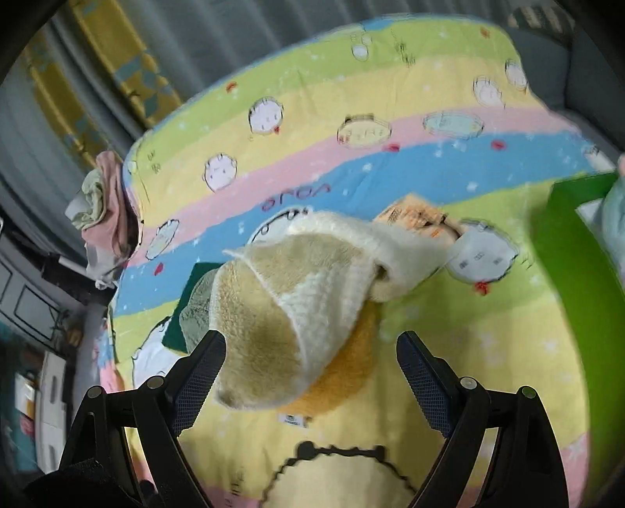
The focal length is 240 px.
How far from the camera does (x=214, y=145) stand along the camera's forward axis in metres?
0.406

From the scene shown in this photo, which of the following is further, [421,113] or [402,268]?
[421,113]

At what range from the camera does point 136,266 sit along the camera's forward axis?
0.409 meters

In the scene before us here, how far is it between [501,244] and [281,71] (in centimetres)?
44.5

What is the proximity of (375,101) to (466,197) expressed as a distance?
274 mm

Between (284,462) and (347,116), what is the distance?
0.489 metres

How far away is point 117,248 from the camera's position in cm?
46.1

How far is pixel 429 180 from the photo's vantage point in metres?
0.237

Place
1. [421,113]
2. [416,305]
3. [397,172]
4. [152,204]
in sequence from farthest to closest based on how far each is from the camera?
[152,204]
[421,113]
[397,172]
[416,305]

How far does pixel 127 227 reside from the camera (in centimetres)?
48.4

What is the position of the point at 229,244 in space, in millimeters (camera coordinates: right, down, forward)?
(-111, -31, 314)

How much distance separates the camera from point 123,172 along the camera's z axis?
0.435 m

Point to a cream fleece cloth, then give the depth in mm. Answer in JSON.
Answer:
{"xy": [313, 297], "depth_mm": 128}

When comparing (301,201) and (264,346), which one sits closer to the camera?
(264,346)

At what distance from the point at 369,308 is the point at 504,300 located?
111 mm

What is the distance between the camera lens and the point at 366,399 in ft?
0.487

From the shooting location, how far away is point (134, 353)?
0.274 meters

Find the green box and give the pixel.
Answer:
(574, 274)

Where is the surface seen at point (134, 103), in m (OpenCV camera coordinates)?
(-0.669, -0.621, 0.563)
